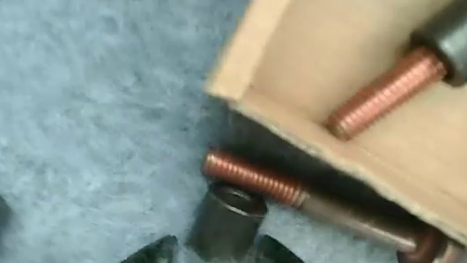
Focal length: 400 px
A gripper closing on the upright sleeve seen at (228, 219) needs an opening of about 1.8 cm.
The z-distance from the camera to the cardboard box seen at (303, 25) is 10.1 cm.
